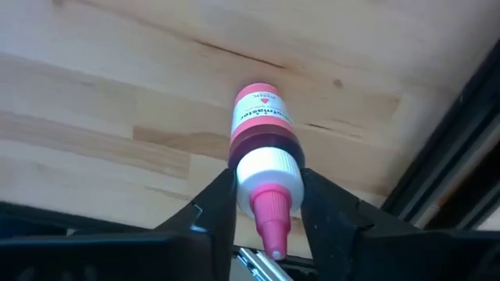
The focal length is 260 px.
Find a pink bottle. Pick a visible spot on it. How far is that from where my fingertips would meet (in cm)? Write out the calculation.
Where the fingertips would meet: at (273, 183), depth ≈ 10.9 cm
Pink bottle: at (266, 154), depth ≈ 9.9 cm
Ahead = object depth - fingertip depth = 9.9 - 10.9 = -1.0 cm
Right of the fingertips ≈ -0.4 cm
Down from the fingertips ≈ -1.3 cm
Distance = sqrt(ahead^2 + right^2 + down^2) = sqrt((-1.0)^2 + (-0.4)^2 + (-1.3)^2) = 1.7 cm
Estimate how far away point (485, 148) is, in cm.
19.0
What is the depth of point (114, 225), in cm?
24.1
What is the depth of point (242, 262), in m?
0.263
